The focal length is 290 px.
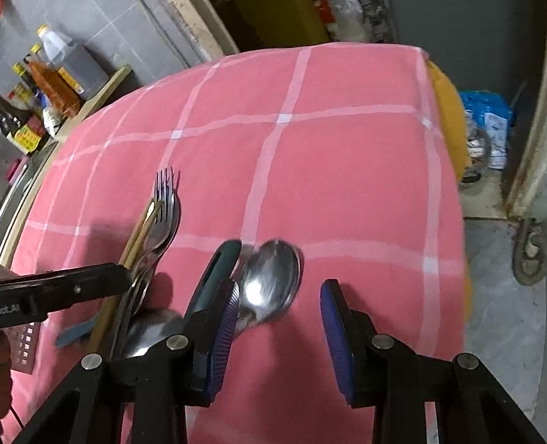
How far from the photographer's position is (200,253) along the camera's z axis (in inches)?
6.78

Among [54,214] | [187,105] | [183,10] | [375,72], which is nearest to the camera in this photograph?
[375,72]

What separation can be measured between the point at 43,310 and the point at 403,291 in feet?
0.619

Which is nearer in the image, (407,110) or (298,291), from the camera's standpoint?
(298,291)

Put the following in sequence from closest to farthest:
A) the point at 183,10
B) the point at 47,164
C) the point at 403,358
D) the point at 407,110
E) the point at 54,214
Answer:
the point at 403,358
the point at 407,110
the point at 54,214
the point at 183,10
the point at 47,164

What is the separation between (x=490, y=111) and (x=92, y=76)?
3.655ft

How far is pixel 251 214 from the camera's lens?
16.9 centimetres

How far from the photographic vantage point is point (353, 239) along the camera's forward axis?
0.137m

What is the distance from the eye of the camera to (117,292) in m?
0.162

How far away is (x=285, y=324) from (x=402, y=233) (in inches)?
2.79

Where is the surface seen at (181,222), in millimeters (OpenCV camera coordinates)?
(-63, 0, 192)

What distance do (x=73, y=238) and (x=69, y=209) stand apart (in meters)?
0.049

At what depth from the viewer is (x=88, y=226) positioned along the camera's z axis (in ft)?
0.788

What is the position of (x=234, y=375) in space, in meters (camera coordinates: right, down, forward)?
(-0.019, 0.075, 0.127)

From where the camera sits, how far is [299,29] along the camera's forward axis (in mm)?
1146

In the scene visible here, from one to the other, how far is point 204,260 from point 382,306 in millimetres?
103

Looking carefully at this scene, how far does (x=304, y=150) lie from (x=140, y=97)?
0.828ft

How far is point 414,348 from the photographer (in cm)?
10.5

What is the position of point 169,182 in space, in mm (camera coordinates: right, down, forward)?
(-82, -31, 217)

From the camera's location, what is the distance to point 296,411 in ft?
0.355

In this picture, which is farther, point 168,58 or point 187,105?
point 168,58

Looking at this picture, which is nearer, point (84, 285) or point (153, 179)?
point (84, 285)

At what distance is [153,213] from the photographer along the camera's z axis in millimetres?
203
